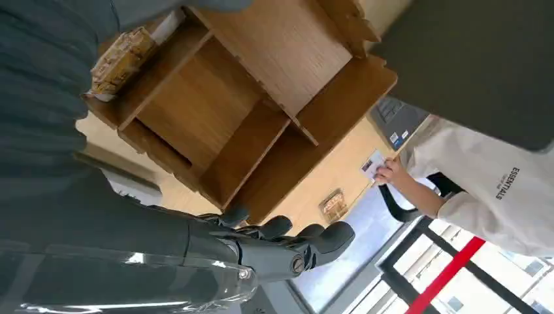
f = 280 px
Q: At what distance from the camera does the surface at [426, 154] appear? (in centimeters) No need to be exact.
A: Approximately 81 cm.
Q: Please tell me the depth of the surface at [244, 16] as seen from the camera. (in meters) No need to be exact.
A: Approximately 0.25 m.
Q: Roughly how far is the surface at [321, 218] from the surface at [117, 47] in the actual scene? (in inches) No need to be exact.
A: Approximately 20 in.
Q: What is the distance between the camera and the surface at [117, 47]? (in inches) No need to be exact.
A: Approximately 7 in.
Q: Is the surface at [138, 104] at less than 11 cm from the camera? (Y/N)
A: N.
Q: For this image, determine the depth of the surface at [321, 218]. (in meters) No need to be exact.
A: Approximately 0.61 m.
